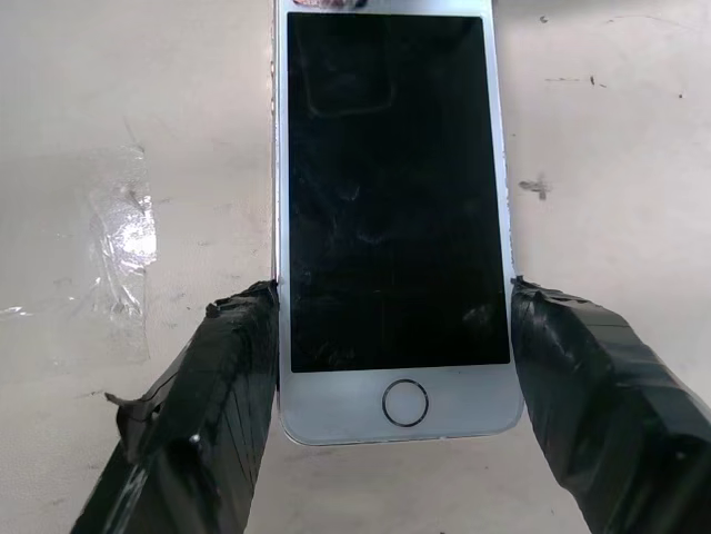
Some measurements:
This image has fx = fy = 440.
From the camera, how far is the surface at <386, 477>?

105 mm

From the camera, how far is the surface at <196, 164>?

111 mm

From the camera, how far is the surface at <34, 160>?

109 mm

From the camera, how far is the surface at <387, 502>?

104 mm

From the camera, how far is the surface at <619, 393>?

60 mm

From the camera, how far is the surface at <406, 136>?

104 mm

